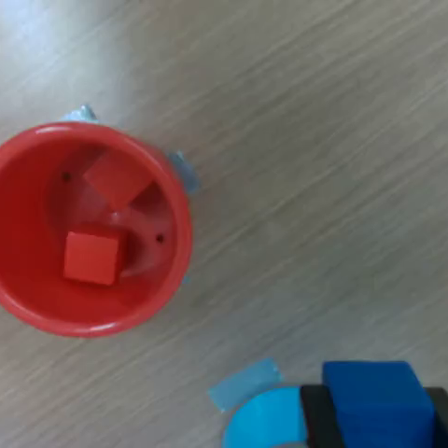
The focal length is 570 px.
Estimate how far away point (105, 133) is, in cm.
23.7
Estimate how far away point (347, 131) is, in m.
0.311
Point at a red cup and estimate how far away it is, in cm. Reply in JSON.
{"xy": [31, 195], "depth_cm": 28.9}
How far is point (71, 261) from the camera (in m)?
0.288
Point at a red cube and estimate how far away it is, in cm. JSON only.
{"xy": [95, 246], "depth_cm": 28.8}
